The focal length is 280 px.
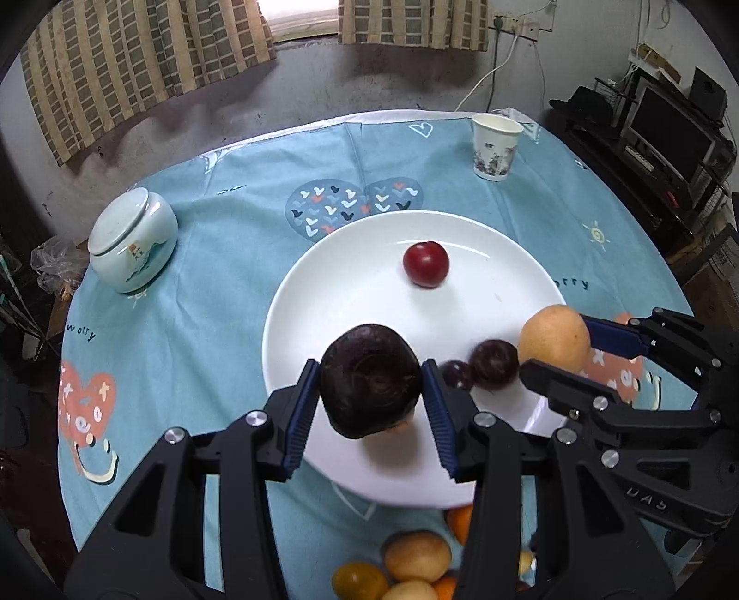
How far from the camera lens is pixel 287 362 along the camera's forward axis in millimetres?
206

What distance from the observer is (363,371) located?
10.9 cm

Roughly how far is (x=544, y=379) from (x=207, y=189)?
0.45m

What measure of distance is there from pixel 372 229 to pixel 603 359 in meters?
0.27

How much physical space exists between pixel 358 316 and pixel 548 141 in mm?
490

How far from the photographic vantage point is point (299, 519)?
155 millimetres

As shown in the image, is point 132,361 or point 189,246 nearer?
point 132,361

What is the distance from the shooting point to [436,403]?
9.2 centimetres

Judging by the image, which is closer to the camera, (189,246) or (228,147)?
(189,246)

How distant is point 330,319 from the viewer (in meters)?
0.24

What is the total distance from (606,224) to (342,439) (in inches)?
16.70

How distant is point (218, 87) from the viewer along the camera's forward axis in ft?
2.02

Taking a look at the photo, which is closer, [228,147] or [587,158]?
[228,147]

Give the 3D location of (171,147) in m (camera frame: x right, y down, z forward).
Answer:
(-0.689, -0.505, 0.709)

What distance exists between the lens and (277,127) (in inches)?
31.79

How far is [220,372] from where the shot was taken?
0.21m

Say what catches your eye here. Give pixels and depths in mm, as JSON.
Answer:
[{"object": "dark purple-black fruit", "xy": [372, 386], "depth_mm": 107}, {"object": "white plate", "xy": [324, 296], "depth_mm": 244}, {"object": "red plum", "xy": [426, 264], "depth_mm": 233}, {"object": "pale lidded ceramic jar", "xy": [132, 243], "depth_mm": 227}, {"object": "paper cup", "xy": [494, 148], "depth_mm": 306}]

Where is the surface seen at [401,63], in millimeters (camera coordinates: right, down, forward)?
(103, -754, 701)
